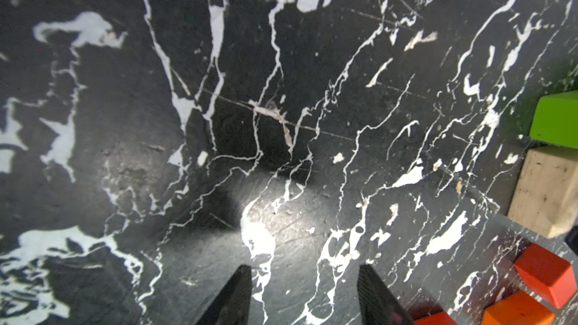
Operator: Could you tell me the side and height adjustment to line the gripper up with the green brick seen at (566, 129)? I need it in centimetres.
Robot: Right 17.5 cm and up 3.5 cm.
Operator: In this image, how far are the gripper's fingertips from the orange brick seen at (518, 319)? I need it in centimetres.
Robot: 27.0 cm.
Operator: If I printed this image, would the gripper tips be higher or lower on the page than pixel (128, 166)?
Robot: Lower.
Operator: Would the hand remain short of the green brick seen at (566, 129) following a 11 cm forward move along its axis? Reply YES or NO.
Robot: NO.
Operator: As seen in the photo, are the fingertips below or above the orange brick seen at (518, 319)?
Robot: Above.
